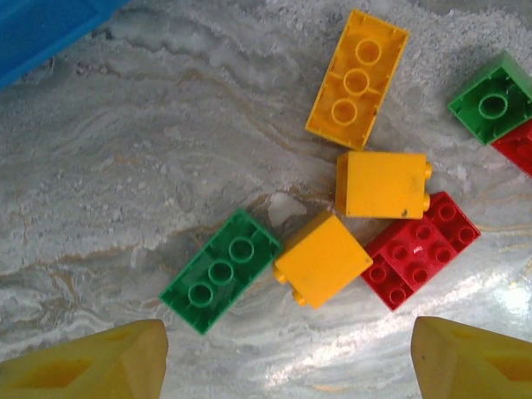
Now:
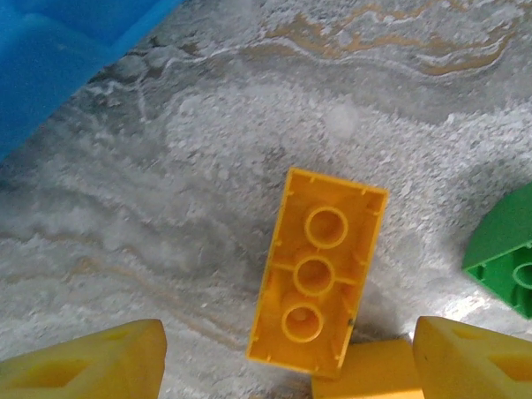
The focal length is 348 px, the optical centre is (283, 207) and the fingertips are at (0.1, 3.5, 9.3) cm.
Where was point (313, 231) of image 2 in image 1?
[359, 53]
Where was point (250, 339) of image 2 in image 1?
[310, 116]
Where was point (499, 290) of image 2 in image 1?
[468, 122]
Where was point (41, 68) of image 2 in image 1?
out of view
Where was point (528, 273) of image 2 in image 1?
[488, 106]
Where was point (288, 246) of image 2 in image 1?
[342, 62]
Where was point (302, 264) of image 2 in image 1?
[350, 73]
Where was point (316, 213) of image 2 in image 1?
[363, 41]
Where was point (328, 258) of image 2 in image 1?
[367, 72]
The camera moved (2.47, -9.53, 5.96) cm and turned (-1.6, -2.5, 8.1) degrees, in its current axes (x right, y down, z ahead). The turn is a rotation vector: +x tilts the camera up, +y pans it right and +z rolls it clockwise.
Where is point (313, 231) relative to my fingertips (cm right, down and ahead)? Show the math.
Match in image 1: (359, 53)
Lens distortion: small
With the camera's turn undone = (359, 53) rotated by (1.6, 2.5, -8.1) degrees = (352, 29)
Shift in y = 29 - 231 = -202 px
Pixels from centre = 29 - 207 = -178 px
Depth = (focal length * move down - pixels from centre * move ahead) / shift = (348 * (-9.53) - (-178) * 5.96) / (-202) = (-3316.44 - (-1060.88)) / (-202) = -2255.56 / (-202) = 11.2 cm
Right of the camera = (x - centre x) * depth / focal length = (313 - 283) * 11.2 / 348 = 1.0 cm
Down from the camera = (y - centre y) * depth / focal length = (231 - 207) * 11.2 / 348 = 0.8 cm
From the fingertips = (right, down, depth) - fingertips = (1.0, 0.8, 11.2) - (0.1, 3.5, 9.3) = (0.9, -2.7, 1.9) cm
Between the fingers? no
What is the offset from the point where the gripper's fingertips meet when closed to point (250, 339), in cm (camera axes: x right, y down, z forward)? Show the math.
Match in image 1: (310, 116)
Lens distortion: small
With the camera's turn undone = (310, 116) rotated by (1.6, 2.5, -8.1) degrees = (312, 101)
Shift in y = 101 - 339 = -238 px
Pixels from centre = 101 - 207 = -106 px
Depth = (focal length * move down - pixels from centre * move ahead) / shift = (348 * (-9.53) - (-106) * 5.96) / (-238) = (-3316.44 - (-631.76)) / (-238) = -2684.68 / (-238) = 11.3 cm
Right of the camera = (x - centre x) * depth / focal length = (250 - 283) * 11.3 / 348 = -1.1 cm
Down from the camera = (y - centre y) * depth / focal length = (339 - 207) * 11.3 / 348 = 4.3 cm
From the fingertips = (right, down, depth) - fingertips = (-1.1, 4.3, 11.3) - (0.1, 3.5, 9.3) = (-1.2, 0.8, 2.0) cm
Between the fingers? maybe
